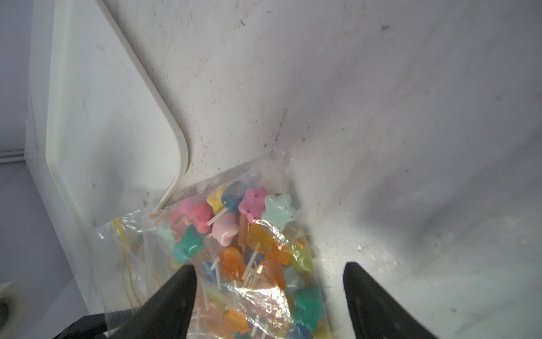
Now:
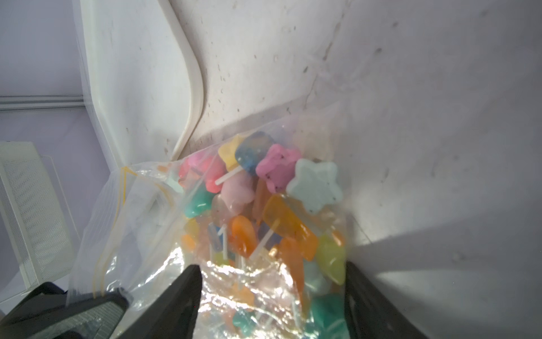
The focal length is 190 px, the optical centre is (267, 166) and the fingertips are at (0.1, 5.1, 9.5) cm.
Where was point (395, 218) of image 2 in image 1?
[328, 231]
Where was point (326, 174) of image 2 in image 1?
[284, 202]
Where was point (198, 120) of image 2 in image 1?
[183, 175]
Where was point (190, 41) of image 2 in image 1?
[176, 118]
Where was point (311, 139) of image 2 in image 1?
[271, 181]
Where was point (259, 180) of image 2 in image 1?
[240, 216]
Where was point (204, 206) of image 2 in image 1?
[195, 248]
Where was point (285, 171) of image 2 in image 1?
[258, 205]
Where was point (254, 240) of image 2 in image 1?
[242, 264]
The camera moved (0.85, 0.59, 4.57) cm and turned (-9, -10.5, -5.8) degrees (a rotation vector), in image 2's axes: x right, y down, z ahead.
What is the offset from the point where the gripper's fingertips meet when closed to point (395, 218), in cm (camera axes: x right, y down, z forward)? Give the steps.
Same point in image 1: (328, 231)
Lens distortion: small
With the camera's turn undone = (328, 231) rotated by (9, 10.5, 5.8) degrees = (360, 210)
Disparity in x = 360 - 395 = -35 px
Pixels from centre = 360 - 267 = 93 px
Depth = (focal length × move right - pixels from centre × move ahead) / disparity = (190 × 0.85 - 93 × 4.57) / (-35) = (161.5 - 425.01) / (-35) = -263.51 / (-35) = 7.5 cm
Right of the camera ≈ 5.1 cm
Down from the camera ≈ 1.9 cm
Offset = (right, down, depth) - fingertips = (5.1, 1.9, 7.5) - (0.1, 5.1, 9.5) = (5.0, -3.2, -2.0) cm
Is that point where the fingertips would close? no
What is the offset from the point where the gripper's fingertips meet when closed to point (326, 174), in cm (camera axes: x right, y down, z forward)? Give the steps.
Same point in image 1: (284, 202)
Lens distortion: small
With the camera's turn undone = (284, 202) rotated by (9, 10.5, 5.8) degrees = (317, 176)
Disparity in x = 317 - 326 = -9 px, too small to triangulate
Depth ≈ 8.2 cm
Right of the camera = (x - centre x) × depth / focal length = (326 - 267) × 8.2 / 190 = 2.5 cm
Down from the camera = (y - centre y) × depth / focal length = (174 - 166) × 8.2 / 190 = 0.3 cm
Offset = (right, down, depth) - fingertips = (2.5, 0.3, 8.2) - (0.1, 5.1, 9.5) = (2.4, -4.8, -1.3) cm
Is that point where the fingertips would close? no
